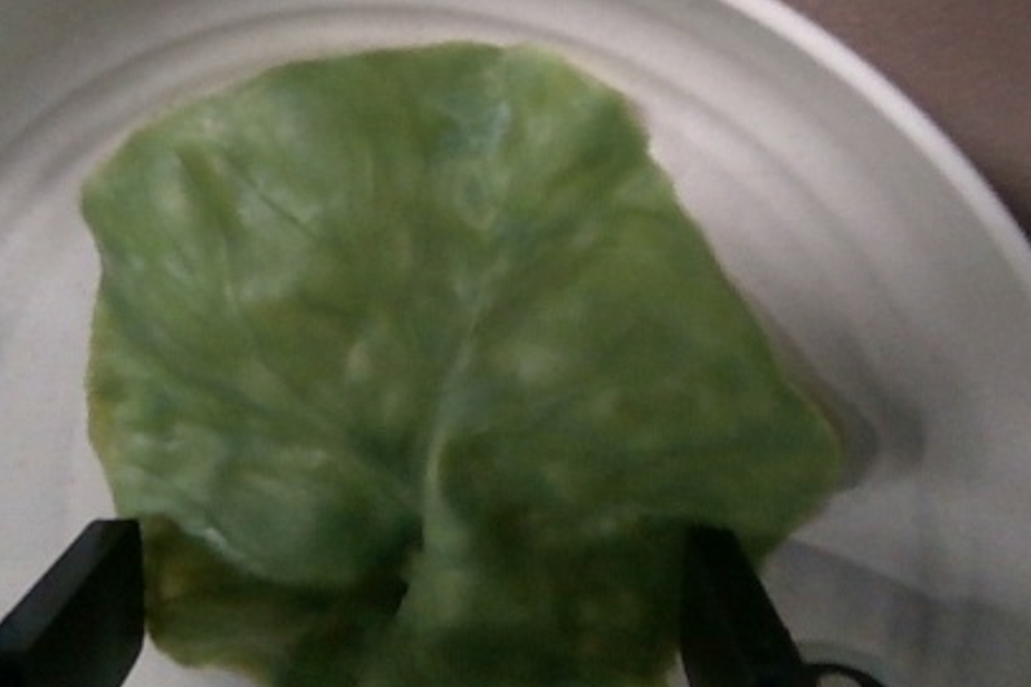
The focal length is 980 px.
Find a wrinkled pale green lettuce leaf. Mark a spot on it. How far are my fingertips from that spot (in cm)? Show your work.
Where the fingertips would meet: pixel (413, 580), depth ≈ 16.4 cm
Wrinkled pale green lettuce leaf: pixel (430, 370), depth ≈ 12.9 cm
Ahead = object depth - fingertip depth = 12.9 - 16.4 = -3.5 cm
Right of the fingertips ≈ 0.4 cm
Down from the fingertips ≈ -4.1 cm
Total distance = √(ahead² + right² + down²) = √((-3.5)² + 0.4² + (-4.1)²) = 5.4 cm
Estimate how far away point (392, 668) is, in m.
0.135
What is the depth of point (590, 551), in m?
0.131
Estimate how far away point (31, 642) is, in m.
0.116
